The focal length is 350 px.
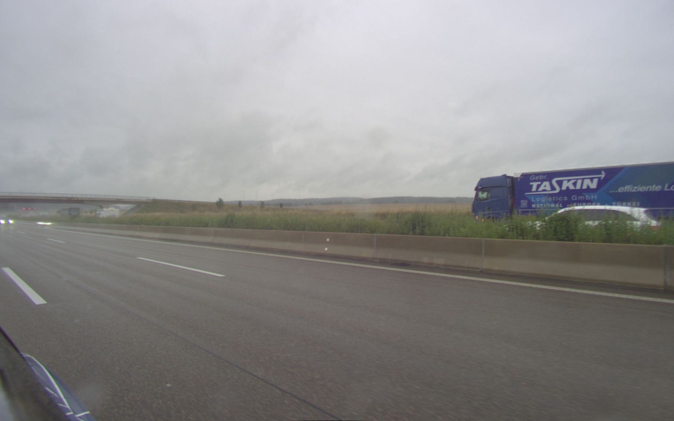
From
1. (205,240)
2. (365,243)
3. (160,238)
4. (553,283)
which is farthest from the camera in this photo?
(160,238)

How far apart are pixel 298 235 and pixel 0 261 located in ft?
34.4

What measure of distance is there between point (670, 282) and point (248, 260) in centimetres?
1073

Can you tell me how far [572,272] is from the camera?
7.76m

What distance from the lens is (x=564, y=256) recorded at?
795 cm

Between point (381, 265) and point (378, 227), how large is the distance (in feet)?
5.09

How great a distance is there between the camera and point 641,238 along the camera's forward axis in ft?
24.7

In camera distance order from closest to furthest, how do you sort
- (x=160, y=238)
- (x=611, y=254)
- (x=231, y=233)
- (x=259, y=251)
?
(x=611, y=254) → (x=259, y=251) → (x=231, y=233) → (x=160, y=238)

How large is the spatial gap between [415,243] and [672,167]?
16.7 metres

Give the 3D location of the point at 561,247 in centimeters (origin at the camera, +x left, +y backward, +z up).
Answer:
(-523, -799, -85)

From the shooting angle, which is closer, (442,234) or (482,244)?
(482,244)

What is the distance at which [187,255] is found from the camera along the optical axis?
45.1ft

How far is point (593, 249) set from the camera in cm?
762

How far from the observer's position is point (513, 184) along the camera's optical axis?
898 inches

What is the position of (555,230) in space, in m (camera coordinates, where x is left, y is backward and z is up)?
(-5.46, -8.54, -0.50)

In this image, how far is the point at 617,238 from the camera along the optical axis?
781cm

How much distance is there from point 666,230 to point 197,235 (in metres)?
19.1

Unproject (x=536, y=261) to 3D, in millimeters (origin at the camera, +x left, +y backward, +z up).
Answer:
(-4861, -8323, -1197)

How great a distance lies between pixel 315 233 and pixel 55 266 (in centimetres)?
837

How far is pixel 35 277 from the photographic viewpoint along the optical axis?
28.7ft

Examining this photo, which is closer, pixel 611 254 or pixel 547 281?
pixel 611 254

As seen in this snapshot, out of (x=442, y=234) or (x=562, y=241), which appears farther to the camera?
(x=442, y=234)

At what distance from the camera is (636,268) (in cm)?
715
